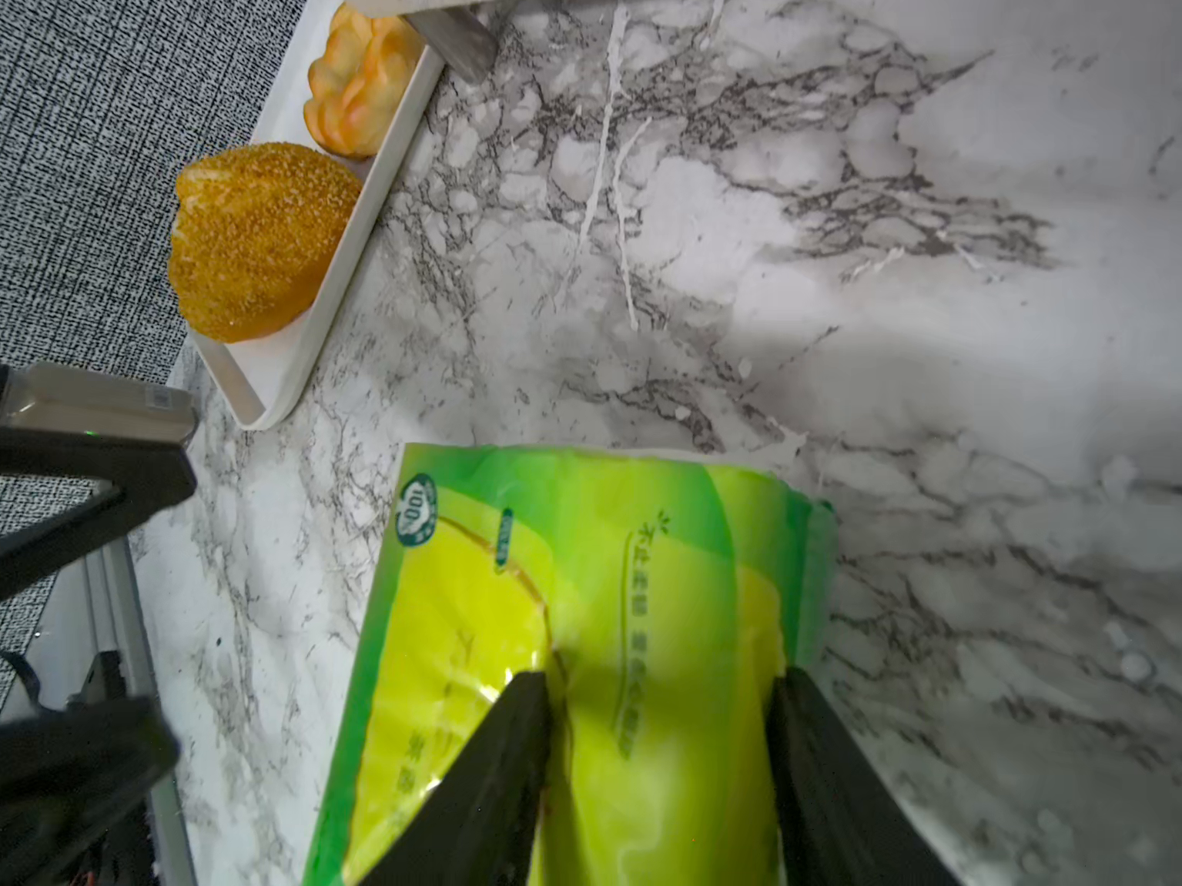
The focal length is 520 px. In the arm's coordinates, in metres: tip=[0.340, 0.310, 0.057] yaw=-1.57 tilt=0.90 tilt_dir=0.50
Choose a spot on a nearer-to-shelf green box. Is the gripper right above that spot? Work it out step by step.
Nearer-to-shelf green box: at (578, 587)
Where the gripper would land: (662, 705)
Error right in the image ≈ -0.006 m
Error up in the image ≈ 0.019 m
Image right, in the arm's axes = (cos(yaw), sin(yaw)) = (cos(-1.57), sin(-1.57)) = (0.001, -1.000)
Image up, in the arm's axes = (-sin(yaw), cos(yaw)) = (1.000, 0.001)
Move = error right × image right + error up × image up = -0.006 × (0.001, -1.000) + 0.019 × (1.000, 0.001) = (0.019, 0.006) m
New position = tip + move = (0.340, 0.310) + (0.019, 0.006) = (0.359, 0.316) m
Distance to move = √(0.019² + 0.006²) = 0.01992 m
Lined up (within 0.02 m)? 0.01992 < 0.02, so yes
